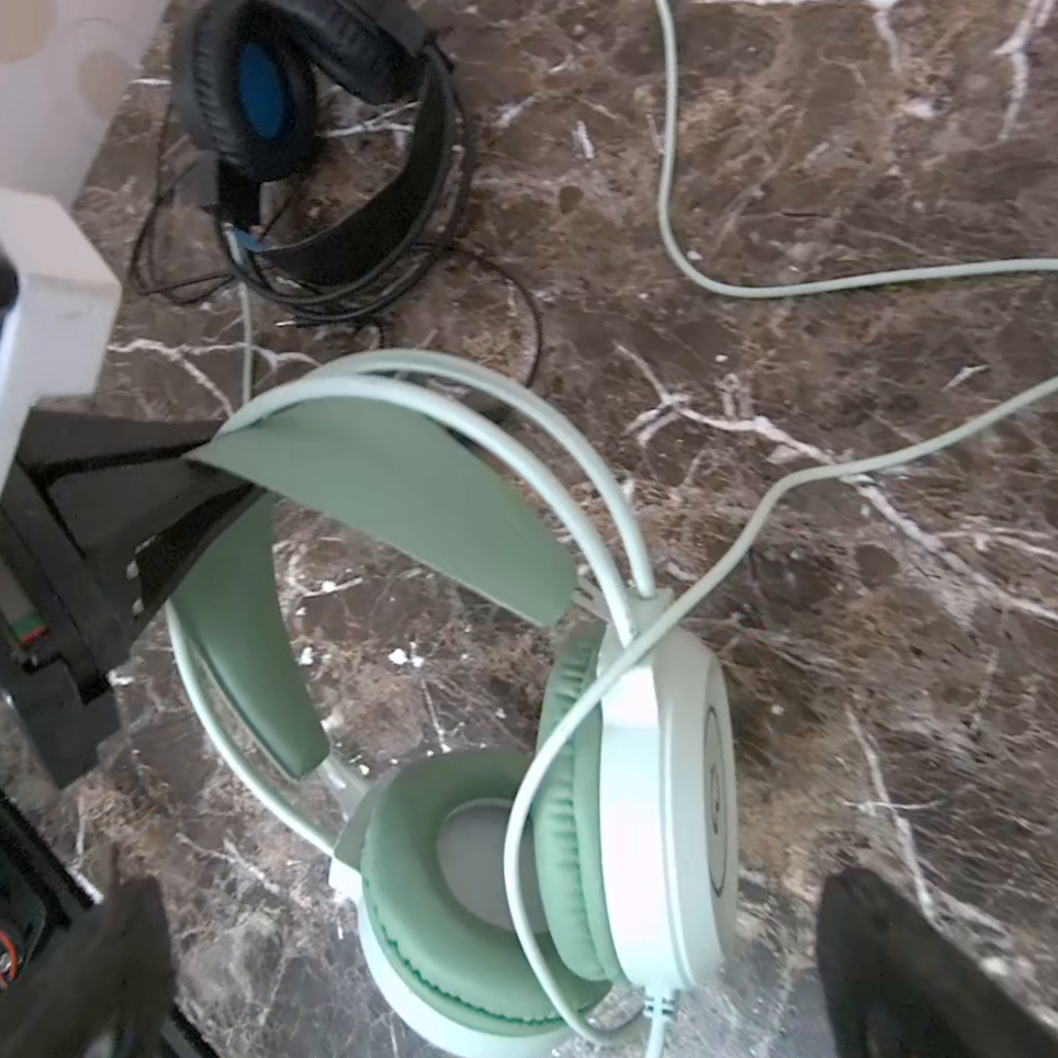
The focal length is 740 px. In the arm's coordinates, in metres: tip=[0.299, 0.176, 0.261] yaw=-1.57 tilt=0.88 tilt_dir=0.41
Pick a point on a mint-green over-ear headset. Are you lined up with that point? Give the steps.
Mint-green over-ear headset: pixel (627, 853)
Spot straight below the gripper: (673, 833)
Gap right in the picture ≈ -0.012 m
Gap up in the picture ≈ -0.005 m
Picture right, in the arm's axes = (cos(yaw), sin(yaw)) = (cos(-1.57), sin(-1.57)) = (0.001, -1.000)
Picture up, in the arm's axes = (-sin(yaw), cos(yaw)) = (1.000, 0.001)
Move = gap right × picture right + gap up × picture up = -0.012 × (0.001, -1.000) + (-0.005) × (1.000, 0.001) = (-0.005, 0.012) m
Goal = tip + move = (0.299, 0.176) + (-0.005, 0.012) = (0.294, 0.188) m
Distance to move = √((-0.005)² + 0.012²) = 0.013 m
Lined up (within 0.02 m)? 0.013 < 0.02, so yes
